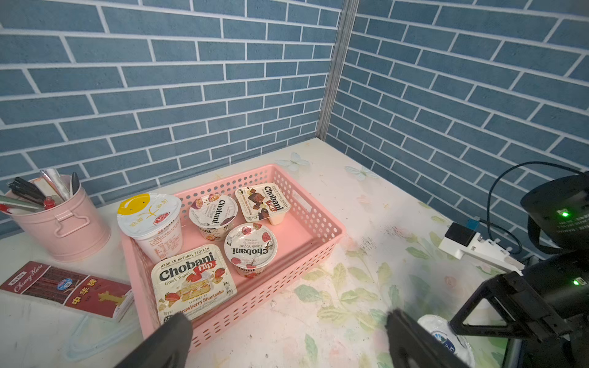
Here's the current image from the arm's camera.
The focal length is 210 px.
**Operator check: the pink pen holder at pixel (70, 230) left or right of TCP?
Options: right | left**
left

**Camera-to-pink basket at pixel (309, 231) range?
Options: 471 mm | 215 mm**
471 mm

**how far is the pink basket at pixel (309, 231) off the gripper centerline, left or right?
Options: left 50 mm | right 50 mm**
right 50 mm

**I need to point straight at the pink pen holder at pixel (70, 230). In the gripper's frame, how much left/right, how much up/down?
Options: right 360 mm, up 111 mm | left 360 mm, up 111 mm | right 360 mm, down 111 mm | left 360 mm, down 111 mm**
left 360 mm, down 111 mm

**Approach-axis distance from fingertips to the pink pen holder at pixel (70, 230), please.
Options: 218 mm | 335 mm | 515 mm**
218 mm

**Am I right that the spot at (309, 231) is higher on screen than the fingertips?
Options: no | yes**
yes

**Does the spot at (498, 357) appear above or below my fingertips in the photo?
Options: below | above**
below

